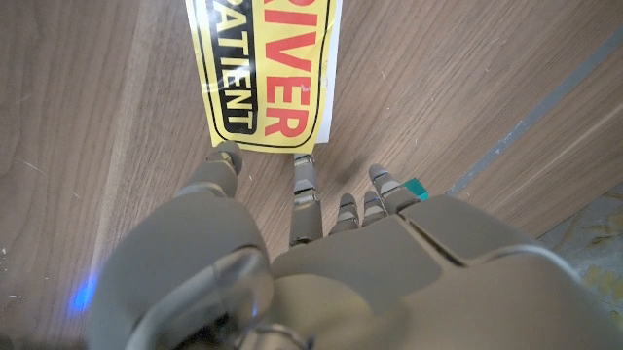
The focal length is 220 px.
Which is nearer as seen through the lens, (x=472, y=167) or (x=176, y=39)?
(x=176, y=39)

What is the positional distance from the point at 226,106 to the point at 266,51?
0.173 ft

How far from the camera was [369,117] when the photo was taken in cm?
21.1

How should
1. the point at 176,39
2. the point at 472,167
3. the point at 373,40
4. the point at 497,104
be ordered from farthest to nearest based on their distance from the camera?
the point at 472,167 > the point at 497,104 > the point at 373,40 > the point at 176,39

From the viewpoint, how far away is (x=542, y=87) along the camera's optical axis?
0.223 metres

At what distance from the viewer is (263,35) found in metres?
0.160

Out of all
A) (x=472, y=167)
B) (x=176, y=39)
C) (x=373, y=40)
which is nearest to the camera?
(x=176, y=39)

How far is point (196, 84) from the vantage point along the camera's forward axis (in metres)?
0.172

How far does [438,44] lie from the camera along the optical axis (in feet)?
0.605

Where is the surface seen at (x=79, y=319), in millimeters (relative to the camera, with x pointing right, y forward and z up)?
(-328, 312, -184)

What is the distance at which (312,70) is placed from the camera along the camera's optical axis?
0.166 meters

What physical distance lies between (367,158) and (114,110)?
0.231 metres

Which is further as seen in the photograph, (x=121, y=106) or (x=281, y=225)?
(x=281, y=225)

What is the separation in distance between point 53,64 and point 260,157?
156 millimetres

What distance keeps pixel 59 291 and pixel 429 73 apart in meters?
0.485

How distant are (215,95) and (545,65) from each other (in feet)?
1.022

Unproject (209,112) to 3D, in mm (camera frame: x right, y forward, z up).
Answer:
(-82, 183, 53)

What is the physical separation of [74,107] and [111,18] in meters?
0.073

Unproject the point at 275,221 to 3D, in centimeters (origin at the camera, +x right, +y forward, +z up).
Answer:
(-3.8, 26.8, -4.6)

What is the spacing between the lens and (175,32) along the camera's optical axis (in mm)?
153

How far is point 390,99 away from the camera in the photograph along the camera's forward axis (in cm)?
20.5

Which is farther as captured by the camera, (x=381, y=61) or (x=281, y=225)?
(x=281, y=225)

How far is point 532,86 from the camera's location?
0.726 feet
